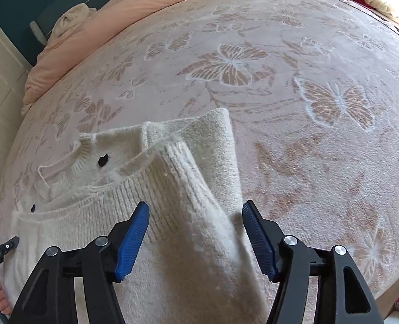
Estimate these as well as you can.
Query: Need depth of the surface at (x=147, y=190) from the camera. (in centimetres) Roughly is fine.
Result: roughly 16 cm
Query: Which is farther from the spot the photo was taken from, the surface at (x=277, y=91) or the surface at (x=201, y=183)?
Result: the surface at (x=277, y=91)
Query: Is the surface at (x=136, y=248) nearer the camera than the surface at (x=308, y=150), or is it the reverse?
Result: the surface at (x=136, y=248)
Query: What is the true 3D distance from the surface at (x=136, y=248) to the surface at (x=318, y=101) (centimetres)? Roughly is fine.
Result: roughly 23 cm
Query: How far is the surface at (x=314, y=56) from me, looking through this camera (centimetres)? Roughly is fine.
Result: roughly 21 cm
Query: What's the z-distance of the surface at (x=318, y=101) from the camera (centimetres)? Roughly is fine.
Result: roughly 17 cm
